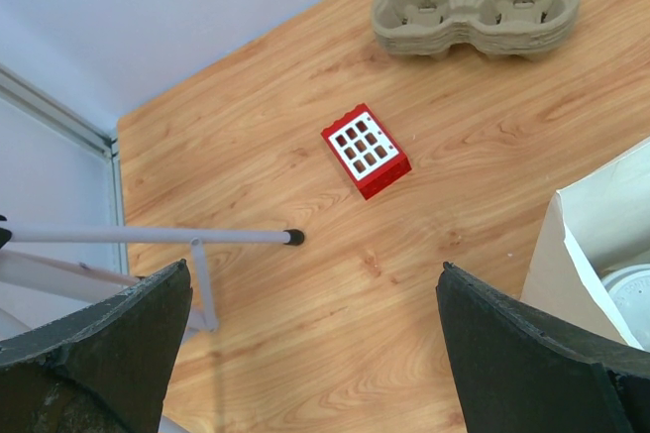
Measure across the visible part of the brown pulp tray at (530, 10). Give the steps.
True size ≈ 20.8 cm
Edges: (372, 19), (576, 19)
Apparent size = 576 − 372 = 204 px
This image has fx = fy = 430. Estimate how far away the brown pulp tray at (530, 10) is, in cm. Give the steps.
Depth = focal length × true size / apparent size = 430 × 20.8 / 204 = 43.8 cm
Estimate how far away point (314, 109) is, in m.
0.58
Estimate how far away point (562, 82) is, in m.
0.46
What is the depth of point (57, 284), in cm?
31.9
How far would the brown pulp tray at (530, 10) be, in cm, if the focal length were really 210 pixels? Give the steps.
Depth = focal length × true size / apparent size = 210 × 20.8 / 204 = 21.4 cm
